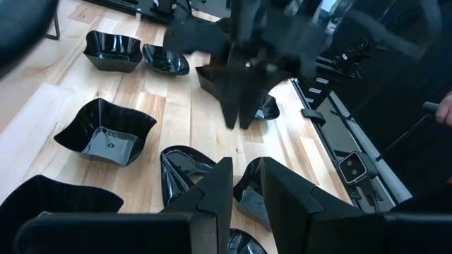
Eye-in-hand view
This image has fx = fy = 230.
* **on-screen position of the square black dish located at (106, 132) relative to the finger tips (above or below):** above
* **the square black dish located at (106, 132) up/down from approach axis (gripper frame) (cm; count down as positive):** 5.5
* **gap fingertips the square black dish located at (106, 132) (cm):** 26.5
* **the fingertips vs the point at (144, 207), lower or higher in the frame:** higher
